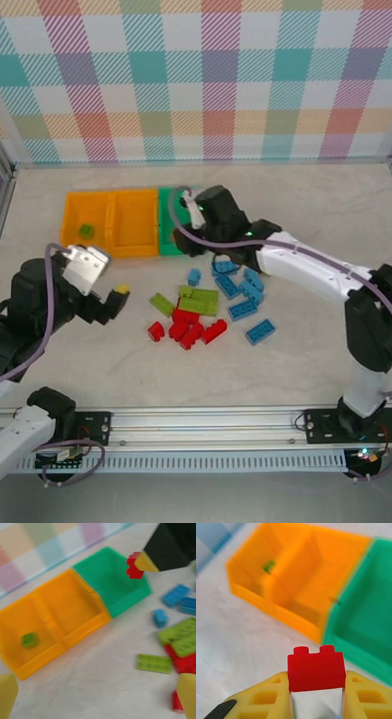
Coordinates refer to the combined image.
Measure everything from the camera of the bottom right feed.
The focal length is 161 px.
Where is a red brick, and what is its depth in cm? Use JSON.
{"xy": [316, 669], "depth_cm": 8.7}
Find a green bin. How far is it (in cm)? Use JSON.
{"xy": [389, 617], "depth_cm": 26.7}
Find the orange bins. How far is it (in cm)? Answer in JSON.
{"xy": [295, 617], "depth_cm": 26.2}
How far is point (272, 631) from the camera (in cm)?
31.9
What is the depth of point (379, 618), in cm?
27.0
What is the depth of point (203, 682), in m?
0.314
